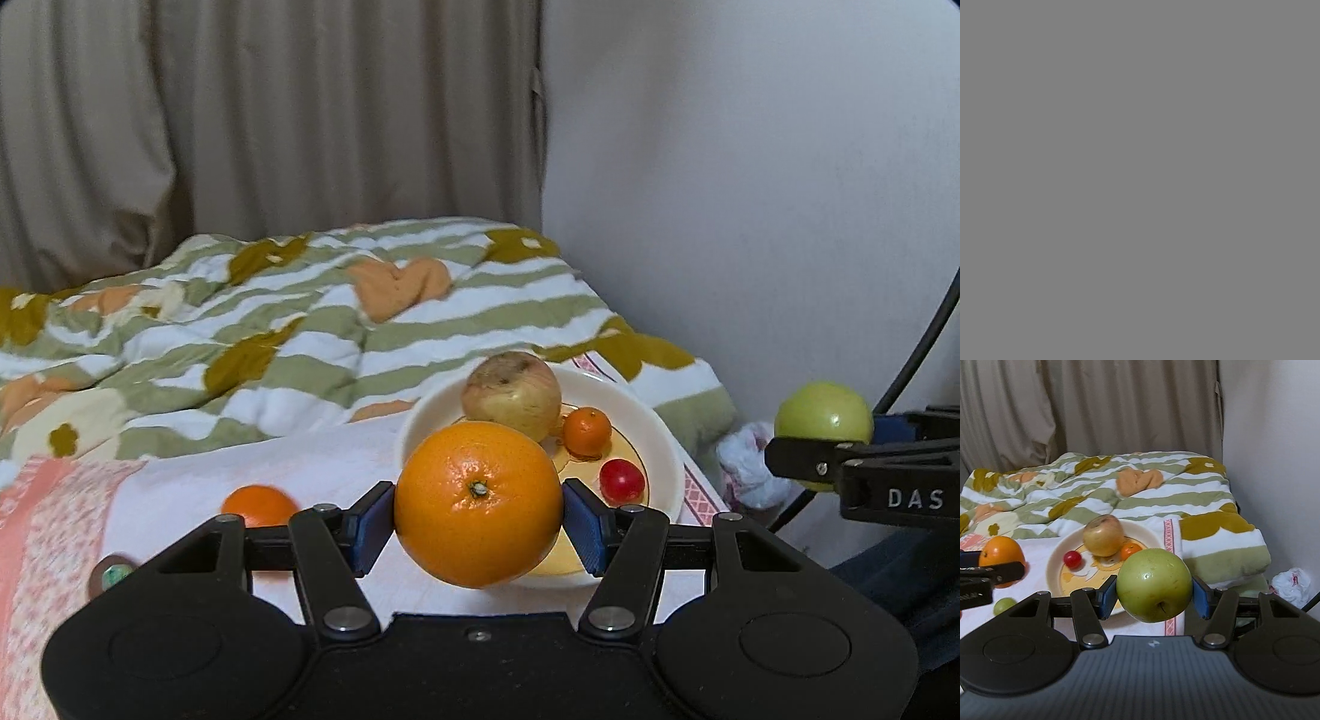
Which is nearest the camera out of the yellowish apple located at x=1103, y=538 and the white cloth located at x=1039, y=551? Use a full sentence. Looking at the yellowish apple located at x=1103, y=538 and the white cloth located at x=1039, y=551, what sits nearer the lens is the yellowish apple.
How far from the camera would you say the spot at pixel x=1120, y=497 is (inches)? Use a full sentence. Along the camera's viewing axis, the spot at pixel x=1120, y=497 is 33.8 inches out.
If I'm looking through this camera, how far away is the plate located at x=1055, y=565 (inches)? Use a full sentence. Seen from the camera, the plate located at x=1055, y=565 lies at a depth of 13.2 inches.
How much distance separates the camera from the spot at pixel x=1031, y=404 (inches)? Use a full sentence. The distance from the camera to the spot at pixel x=1031, y=404 is 39.7 inches.
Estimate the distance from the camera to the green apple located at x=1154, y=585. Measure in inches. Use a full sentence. The estimated depth of the green apple located at x=1154, y=585 from the camera is 4.5 inches.
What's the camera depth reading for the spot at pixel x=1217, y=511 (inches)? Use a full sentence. The camera sees the spot at pixel x=1217, y=511 at a depth of 21.6 inches.
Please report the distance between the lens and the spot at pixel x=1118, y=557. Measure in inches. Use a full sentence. As far as I can tell, the spot at pixel x=1118, y=557 is 13.9 inches from the camera.
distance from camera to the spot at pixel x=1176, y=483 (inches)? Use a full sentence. In this image, the depth of the spot at pixel x=1176, y=483 is roughly 34.4 inches.
